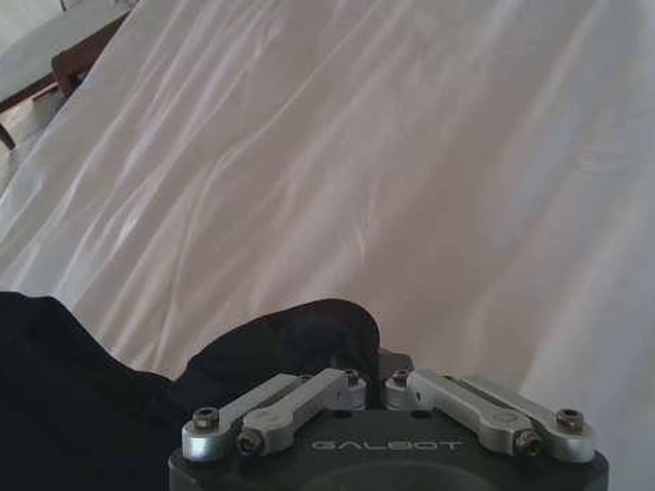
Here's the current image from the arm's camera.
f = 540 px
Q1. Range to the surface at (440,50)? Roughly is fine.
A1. 18 in

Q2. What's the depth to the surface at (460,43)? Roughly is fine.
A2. 18 in

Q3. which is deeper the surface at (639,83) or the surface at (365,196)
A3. the surface at (365,196)

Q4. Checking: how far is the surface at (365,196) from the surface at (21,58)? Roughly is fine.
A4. 140 in

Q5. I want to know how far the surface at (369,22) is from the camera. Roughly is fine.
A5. 22 in

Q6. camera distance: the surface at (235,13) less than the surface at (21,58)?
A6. yes

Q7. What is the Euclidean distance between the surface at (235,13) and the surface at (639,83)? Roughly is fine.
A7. 24 in

